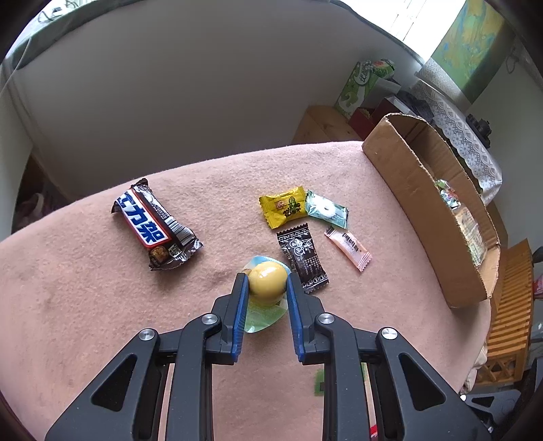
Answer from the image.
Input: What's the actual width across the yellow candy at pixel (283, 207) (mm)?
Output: 23 millimeters
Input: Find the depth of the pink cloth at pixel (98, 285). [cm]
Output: 11.5 centimeters
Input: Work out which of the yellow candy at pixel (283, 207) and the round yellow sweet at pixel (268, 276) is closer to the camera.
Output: The round yellow sweet
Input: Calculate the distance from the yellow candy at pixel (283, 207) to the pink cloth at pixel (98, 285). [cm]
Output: 16.2 centimeters
